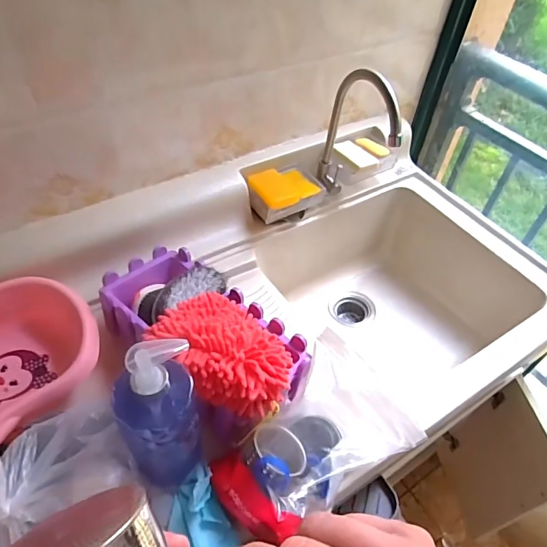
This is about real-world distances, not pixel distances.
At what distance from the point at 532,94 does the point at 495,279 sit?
455 millimetres

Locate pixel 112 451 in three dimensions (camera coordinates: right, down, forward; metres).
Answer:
(-0.188, 0.208, 0.515)

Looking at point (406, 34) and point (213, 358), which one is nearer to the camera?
point (213, 358)

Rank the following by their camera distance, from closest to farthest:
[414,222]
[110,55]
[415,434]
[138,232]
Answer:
[415,434] → [110,55] → [138,232] → [414,222]

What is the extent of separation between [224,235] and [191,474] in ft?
1.497

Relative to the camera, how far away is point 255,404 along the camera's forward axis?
540 millimetres

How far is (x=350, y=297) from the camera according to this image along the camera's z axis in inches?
42.69

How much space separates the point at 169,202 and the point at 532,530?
4.464 ft

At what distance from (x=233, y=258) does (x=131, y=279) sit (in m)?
0.221

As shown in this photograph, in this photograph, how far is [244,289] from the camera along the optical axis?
2.738 ft

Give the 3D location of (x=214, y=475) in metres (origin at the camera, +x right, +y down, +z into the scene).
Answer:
(-0.073, 0.252, 0.550)

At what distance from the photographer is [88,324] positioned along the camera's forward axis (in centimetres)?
63.5

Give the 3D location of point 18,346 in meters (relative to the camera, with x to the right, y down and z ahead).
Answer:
(-0.397, 0.114, 0.685)

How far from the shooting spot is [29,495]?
457mm

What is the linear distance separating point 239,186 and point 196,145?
11.0cm

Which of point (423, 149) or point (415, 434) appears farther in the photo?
point (423, 149)

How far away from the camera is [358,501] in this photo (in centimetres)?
63.0

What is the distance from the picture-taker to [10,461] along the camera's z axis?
492 mm

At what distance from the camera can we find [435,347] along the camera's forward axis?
107.0 cm

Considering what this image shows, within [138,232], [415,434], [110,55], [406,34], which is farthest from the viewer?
[406,34]

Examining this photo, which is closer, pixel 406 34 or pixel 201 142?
pixel 201 142

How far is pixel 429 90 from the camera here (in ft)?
3.697

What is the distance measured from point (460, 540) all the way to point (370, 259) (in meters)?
0.992
